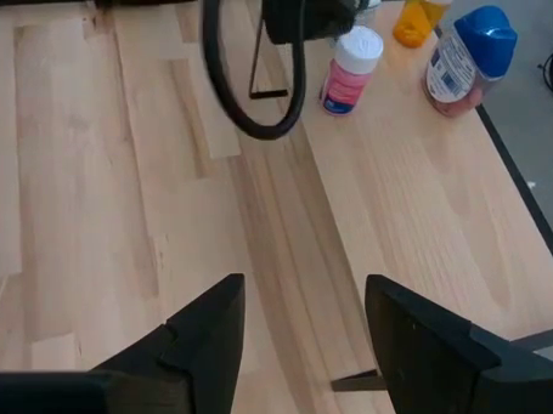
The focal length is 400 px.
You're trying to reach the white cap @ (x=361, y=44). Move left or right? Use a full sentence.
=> The lateral correction needed for the white cap @ (x=361, y=44) is to the right.
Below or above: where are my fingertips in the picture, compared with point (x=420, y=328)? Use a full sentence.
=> In the picture, the fingertips are above point (x=420, y=328).
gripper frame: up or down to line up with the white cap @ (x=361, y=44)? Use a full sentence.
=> For pointing at the white cap @ (x=361, y=44), the required vertical shift in the end effector's frame is up.
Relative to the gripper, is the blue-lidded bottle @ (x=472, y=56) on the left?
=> No.
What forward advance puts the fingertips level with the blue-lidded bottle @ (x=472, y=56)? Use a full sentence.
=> The fingertips would draw level with the blue-lidded bottle @ (x=472, y=56) after a forward move of 28.7 cm.
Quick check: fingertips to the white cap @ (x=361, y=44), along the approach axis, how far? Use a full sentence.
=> Moving straight along its axis, the tool tip reaches the level of the white cap @ (x=361, y=44) after 26.4 cm.
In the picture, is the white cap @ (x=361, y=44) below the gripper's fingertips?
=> No.
